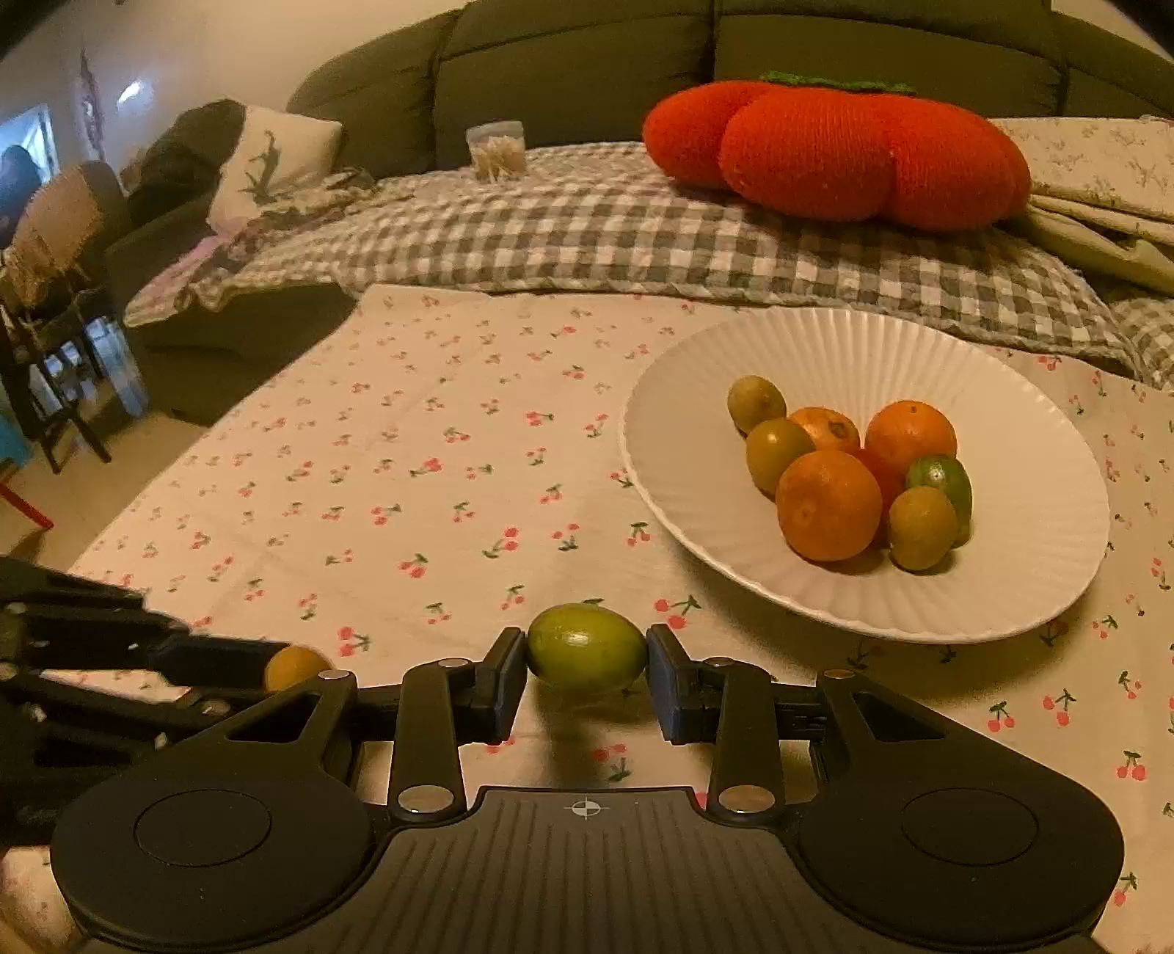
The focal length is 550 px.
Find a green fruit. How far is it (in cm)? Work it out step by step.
Location: (580, 647)
Edge pixels: (586, 603), (586, 695)
Size in the image = 695 - 603 = 92 px
Actual size ≈ 2.3 cm
Distance from the camera = focal length · actual size / size in the image = 550 · 2.3 / 92 = 13.8 cm
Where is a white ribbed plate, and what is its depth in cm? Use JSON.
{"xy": [1033, 555], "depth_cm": 15.1}
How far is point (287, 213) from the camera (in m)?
0.754
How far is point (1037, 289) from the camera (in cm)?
28.4
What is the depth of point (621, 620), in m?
0.135
